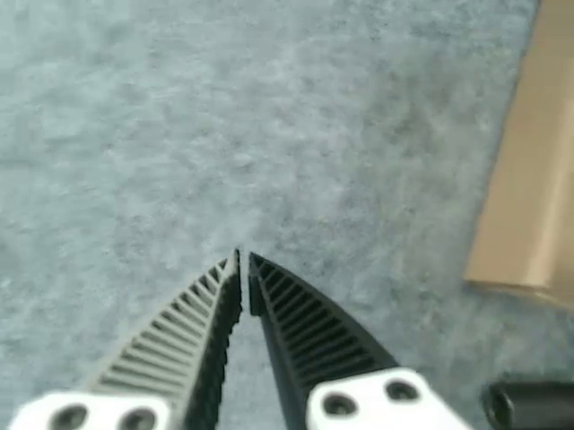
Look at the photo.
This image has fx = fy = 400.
estimated depth of the point at x=261, y=107: 15.7 centimeters
the point at x=34, y=48 distance from lens: 15.3 centimeters
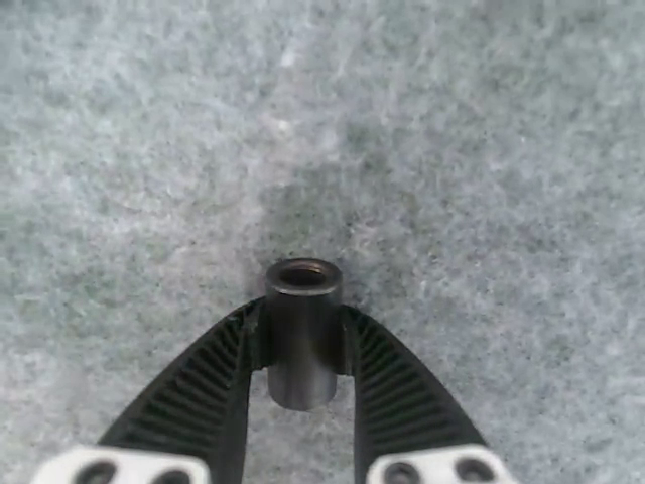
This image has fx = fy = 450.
estimated depth of the sleeve located at x=302, y=338: 10.7 centimeters
the point at x=158, y=305 distance from lens: 12.1 centimeters
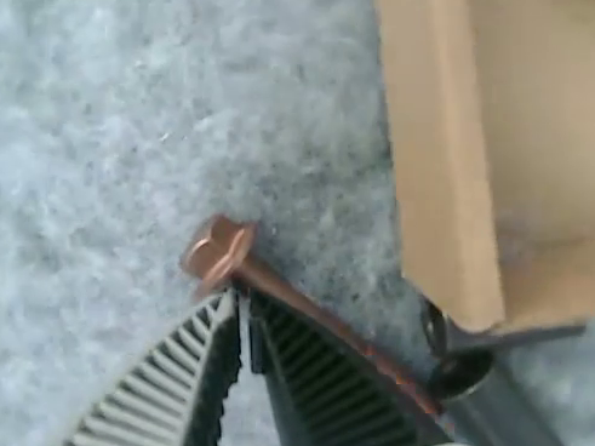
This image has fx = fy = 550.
estimated depth of the point at x=226, y=307: 11.8 centimeters
the box wall located at x=439, y=179 distance from lens: 10.1 centimeters
